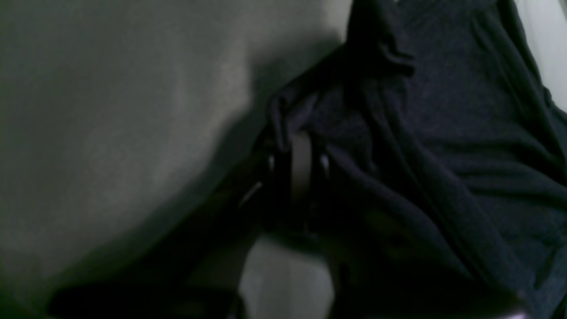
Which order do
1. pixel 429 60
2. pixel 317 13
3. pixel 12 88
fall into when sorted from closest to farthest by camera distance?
1. pixel 12 88
2. pixel 317 13
3. pixel 429 60

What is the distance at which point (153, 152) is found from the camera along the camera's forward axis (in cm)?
11.6

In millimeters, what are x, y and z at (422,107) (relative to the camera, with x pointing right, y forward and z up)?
(101, 180, 41)

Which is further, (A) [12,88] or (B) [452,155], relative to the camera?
(B) [452,155]

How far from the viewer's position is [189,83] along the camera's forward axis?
12.1 centimetres

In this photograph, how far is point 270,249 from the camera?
0.140m

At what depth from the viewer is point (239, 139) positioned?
0.131 m

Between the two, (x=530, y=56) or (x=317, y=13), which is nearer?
(x=317, y=13)

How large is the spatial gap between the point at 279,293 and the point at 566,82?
0.393 m

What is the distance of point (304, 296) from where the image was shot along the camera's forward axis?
14.8cm

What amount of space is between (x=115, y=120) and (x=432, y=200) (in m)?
0.194

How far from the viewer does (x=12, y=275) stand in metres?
0.097

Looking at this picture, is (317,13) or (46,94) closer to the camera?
(46,94)

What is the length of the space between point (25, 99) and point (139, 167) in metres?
0.050

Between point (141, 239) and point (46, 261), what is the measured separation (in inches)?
1.45

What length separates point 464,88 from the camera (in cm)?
19.9

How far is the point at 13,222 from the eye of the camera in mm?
97

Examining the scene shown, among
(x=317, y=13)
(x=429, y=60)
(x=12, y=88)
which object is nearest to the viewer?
(x=12, y=88)

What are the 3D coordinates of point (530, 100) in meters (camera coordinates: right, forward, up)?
(0.224, 0.218, 0.057)

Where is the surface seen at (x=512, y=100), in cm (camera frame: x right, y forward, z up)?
(20.6, 21.8, 5.7)

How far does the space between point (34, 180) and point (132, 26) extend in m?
0.080

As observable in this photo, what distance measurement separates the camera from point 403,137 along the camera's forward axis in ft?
0.528

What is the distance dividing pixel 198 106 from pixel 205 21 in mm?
44
